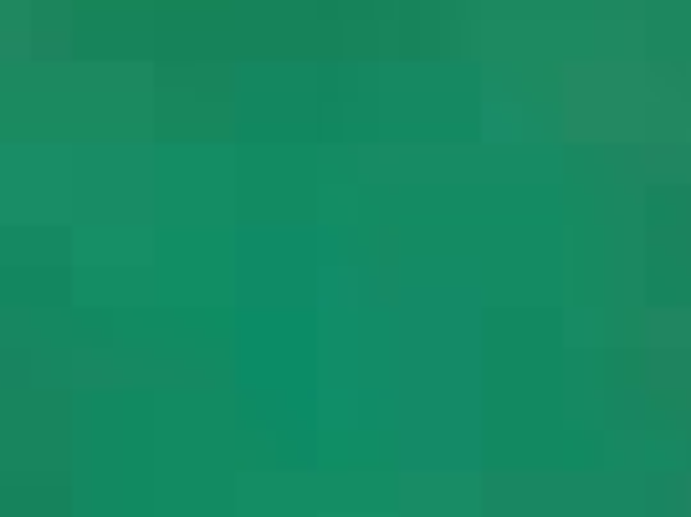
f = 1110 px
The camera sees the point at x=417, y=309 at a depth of 395 millimeters.
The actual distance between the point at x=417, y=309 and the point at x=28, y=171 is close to 143 millimeters.
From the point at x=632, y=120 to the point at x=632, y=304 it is 75 millimeters.
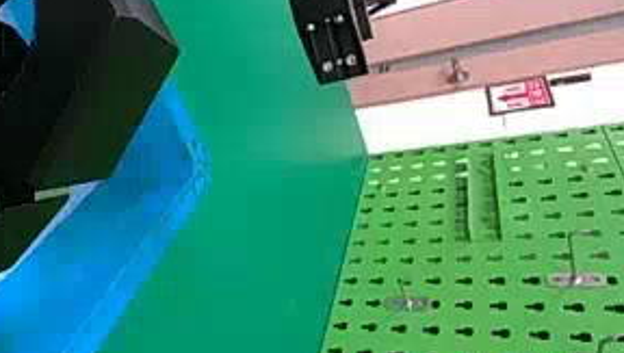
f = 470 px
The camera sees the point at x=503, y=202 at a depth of 952 millimeters.
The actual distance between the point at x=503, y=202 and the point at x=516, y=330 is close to 289 millimeters.
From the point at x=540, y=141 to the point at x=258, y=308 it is 758 millimeters.
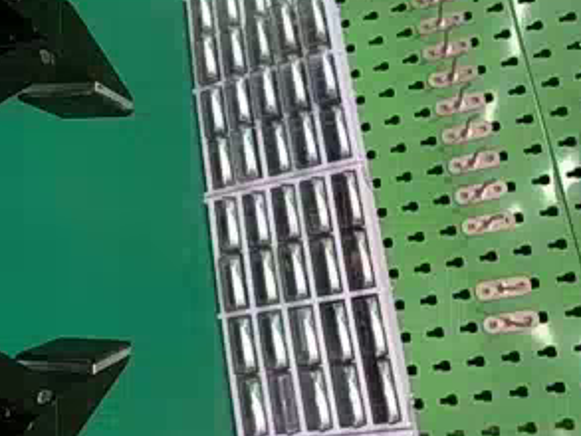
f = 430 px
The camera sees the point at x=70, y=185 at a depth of 378 millimeters.
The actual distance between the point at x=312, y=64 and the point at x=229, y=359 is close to 405 millimeters.
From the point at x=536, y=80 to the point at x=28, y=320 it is 720 millimeters.
